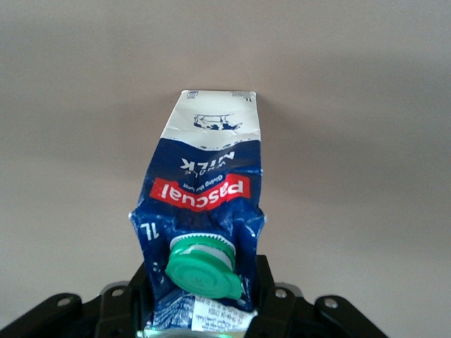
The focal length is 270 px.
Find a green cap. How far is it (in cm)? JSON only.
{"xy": [201, 265], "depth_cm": 11.1}
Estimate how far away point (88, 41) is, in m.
0.26
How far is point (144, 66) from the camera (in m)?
0.26
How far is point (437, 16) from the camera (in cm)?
22.6
